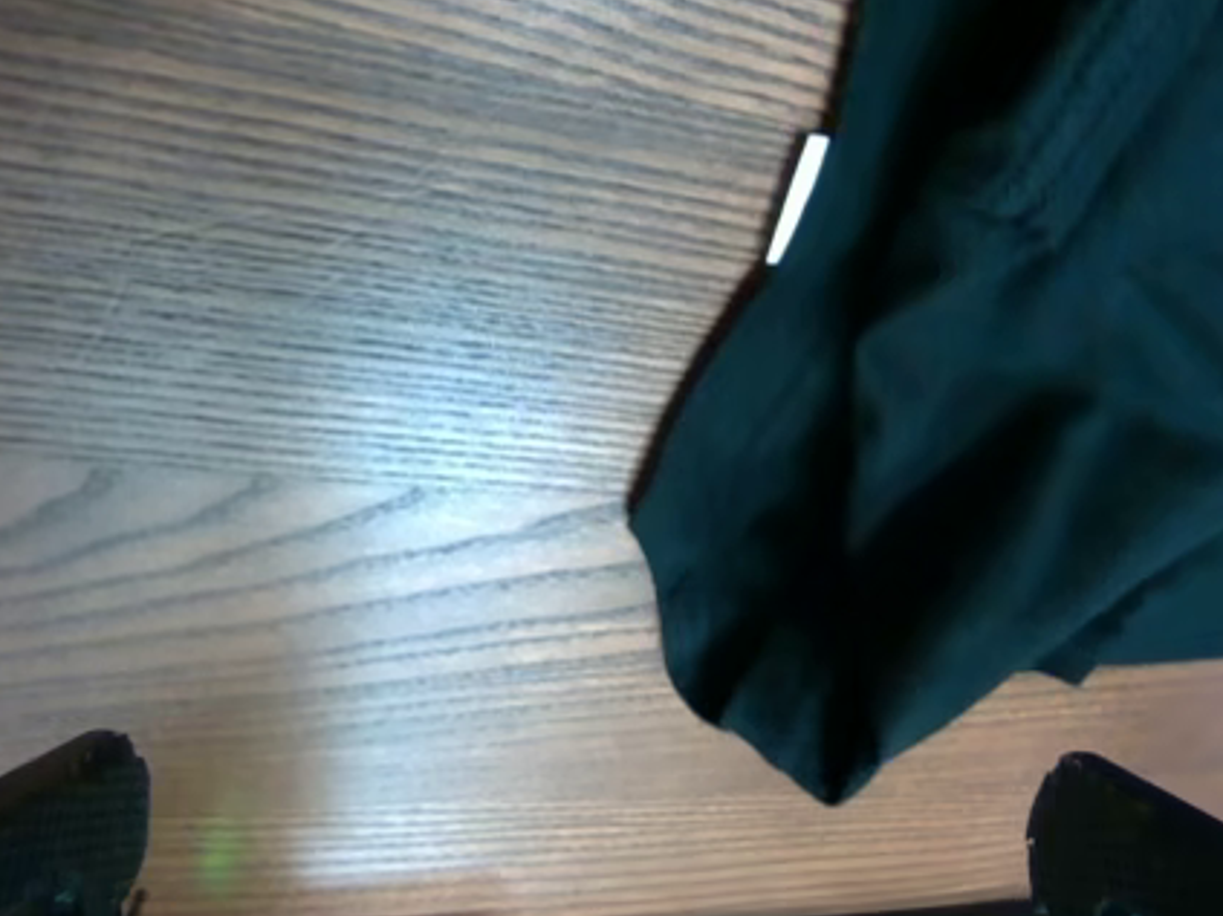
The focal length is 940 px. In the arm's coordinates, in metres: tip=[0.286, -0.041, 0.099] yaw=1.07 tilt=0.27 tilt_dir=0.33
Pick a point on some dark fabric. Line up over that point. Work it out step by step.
Dark fabric: at (1091, 420)
Where the gripper would land: (481, 292)
Gap right in the image ≈ 0.145 m
Gap up in the image ≈ -0.044 m
Image right, in the arm's axes = (cos(yaw), sin(yaw)) = (cos(1.07), sin(1.07)) = (0.480, 0.877)
Image up, in the arm's axes = (-sin(yaw), cos(yaw)) = (-0.877, 0.480)
Move = gap right · image right + gap up · image up = 0.145 · (0.480, 0.877) + (-0.044) · (-0.877, 0.480) = (0.108, 0.106) m
Target = tip + move = (0.286, -0.041) + (0.108, 0.106) = (0.394, 0.065) m
Length of the move = √(0.108² + 0.106²) = 0.151 m
Lined up already (within 0.02 m)? 0.151 ≥ 0.02, so no
